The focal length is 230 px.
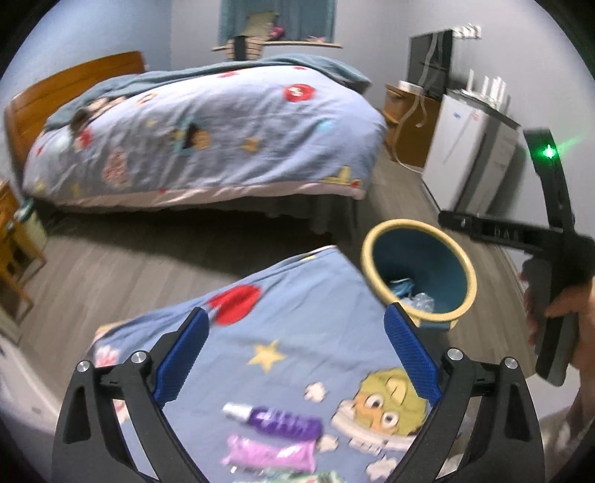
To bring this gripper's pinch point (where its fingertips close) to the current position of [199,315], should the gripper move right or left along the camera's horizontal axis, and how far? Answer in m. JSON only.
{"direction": "left", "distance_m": 0.048}

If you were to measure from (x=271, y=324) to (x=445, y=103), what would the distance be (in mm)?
1190

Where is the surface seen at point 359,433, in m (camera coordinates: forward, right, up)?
(0.222, 0.083, -0.252)

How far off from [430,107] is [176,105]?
1.341 m

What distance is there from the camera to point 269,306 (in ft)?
1.190

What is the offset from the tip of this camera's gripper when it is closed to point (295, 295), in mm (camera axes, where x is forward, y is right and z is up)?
(247, -4, -50)

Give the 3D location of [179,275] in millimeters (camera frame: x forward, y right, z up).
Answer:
(674, -388, -100)

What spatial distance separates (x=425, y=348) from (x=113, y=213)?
4.221 feet

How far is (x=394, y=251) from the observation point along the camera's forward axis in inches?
20.72

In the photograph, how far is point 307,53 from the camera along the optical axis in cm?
207.2

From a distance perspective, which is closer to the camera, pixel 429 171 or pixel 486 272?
pixel 486 272

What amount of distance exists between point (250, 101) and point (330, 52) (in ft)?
8.482

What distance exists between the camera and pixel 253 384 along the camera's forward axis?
27.5cm

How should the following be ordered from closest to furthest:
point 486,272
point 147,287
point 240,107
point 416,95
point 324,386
point 324,386
point 240,107
point 147,287
point 486,272
point 416,95

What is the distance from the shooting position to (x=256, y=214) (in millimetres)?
888

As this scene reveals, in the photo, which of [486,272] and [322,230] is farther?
[486,272]

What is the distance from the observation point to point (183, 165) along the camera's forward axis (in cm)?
55.5

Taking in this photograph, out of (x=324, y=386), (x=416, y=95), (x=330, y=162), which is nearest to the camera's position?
(x=324, y=386)

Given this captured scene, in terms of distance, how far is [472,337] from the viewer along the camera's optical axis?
529mm

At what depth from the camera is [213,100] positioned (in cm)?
48.5

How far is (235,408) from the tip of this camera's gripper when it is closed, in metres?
0.222

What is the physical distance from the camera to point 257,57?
2084 mm

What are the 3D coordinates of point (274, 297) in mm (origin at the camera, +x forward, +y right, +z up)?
(372, -39, -87)

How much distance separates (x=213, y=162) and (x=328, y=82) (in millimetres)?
376

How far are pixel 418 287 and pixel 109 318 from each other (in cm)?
94.9

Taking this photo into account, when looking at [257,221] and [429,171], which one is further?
[429,171]

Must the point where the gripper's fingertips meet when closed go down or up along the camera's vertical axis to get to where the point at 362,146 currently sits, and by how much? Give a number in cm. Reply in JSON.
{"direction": "up", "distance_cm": 23.0}
